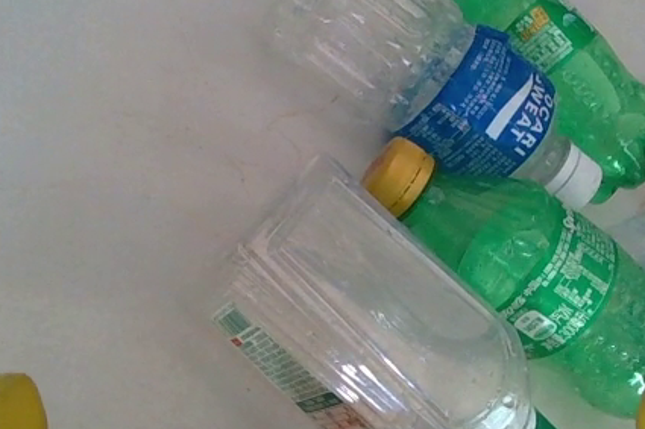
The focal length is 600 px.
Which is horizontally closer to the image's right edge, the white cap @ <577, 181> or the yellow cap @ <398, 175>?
the white cap
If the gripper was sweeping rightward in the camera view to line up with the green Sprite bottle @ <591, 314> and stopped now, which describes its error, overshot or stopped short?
stopped short
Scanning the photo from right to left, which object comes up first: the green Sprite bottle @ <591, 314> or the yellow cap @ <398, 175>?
the green Sprite bottle
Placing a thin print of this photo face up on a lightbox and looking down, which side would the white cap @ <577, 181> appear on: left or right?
right
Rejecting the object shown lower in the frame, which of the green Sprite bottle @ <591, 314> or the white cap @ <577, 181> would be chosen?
the white cap
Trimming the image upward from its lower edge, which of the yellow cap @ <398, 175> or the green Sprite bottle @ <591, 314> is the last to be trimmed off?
the yellow cap
